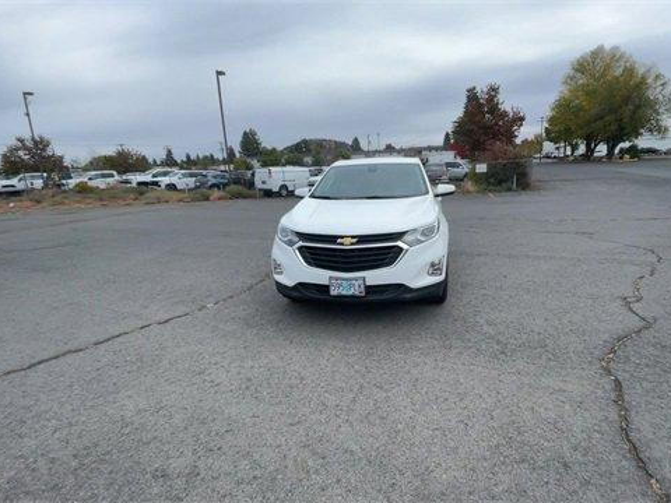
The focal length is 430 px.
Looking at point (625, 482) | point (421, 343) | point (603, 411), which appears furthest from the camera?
point (421, 343)

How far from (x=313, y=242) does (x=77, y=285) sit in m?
4.48

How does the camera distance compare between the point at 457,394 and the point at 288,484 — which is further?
the point at 457,394

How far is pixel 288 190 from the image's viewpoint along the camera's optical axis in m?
28.3

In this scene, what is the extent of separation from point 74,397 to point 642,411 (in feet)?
13.3

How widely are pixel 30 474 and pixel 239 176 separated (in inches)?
1393

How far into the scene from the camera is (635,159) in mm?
49749

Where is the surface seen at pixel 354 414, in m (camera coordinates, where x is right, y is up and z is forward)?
(0.14, -1.10, 2.91)

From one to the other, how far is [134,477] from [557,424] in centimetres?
255

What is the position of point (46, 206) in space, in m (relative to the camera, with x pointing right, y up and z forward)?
(-15.50, 2.46, 24.83)

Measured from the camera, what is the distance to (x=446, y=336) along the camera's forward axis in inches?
157

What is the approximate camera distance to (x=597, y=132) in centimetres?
5045

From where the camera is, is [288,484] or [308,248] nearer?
[288,484]

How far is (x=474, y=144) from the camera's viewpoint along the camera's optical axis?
49.9 metres

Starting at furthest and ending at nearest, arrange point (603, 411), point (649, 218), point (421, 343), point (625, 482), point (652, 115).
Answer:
point (652, 115), point (649, 218), point (421, 343), point (603, 411), point (625, 482)

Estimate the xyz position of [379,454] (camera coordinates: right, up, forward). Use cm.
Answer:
(26, -119, 250)

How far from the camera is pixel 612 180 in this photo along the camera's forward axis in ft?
75.1

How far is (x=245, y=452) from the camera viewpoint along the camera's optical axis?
2644mm

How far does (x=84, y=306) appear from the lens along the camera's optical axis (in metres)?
5.71

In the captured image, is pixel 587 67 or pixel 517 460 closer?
pixel 517 460

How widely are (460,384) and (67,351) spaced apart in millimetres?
3653

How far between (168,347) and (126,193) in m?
26.1

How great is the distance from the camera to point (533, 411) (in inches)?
109
